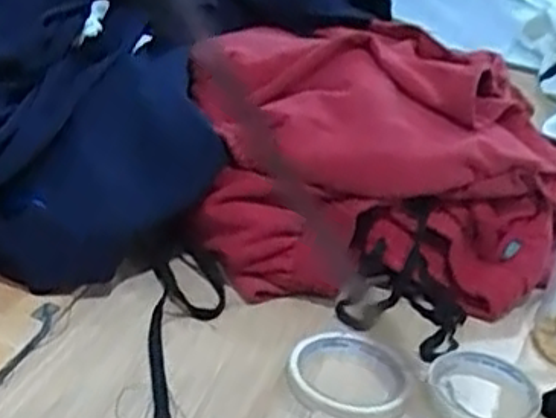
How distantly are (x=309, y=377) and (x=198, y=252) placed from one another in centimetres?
16.3

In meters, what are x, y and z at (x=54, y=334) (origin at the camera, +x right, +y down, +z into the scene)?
(-0.175, 0.098, 0.675)

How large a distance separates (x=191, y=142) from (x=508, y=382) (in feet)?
1.074

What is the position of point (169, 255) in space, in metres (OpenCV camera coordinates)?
(-0.097, 0.042, 0.775)

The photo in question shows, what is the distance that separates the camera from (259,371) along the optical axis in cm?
66.8

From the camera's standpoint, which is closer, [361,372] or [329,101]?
[361,372]

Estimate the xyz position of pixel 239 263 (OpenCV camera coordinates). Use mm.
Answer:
(-33, 47, 752)

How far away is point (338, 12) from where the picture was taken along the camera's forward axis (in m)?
0.979

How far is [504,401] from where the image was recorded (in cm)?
68.6

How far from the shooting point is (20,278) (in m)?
0.706

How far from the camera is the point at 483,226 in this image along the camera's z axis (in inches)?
31.19

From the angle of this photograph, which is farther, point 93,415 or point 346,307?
point 346,307

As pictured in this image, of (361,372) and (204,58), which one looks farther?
(204,58)

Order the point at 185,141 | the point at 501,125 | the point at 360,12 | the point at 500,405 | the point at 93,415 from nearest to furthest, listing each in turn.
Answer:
the point at 93,415 → the point at 500,405 → the point at 185,141 → the point at 501,125 → the point at 360,12

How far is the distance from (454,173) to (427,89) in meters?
0.096

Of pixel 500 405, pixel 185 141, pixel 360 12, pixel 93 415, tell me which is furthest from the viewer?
pixel 360 12

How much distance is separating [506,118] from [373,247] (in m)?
0.183

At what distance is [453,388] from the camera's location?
2.278ft

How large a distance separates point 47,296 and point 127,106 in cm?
17.6

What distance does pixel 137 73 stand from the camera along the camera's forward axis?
762mm

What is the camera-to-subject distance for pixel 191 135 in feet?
2.467

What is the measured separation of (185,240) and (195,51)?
0.659ft

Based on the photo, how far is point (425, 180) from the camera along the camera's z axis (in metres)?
0.763
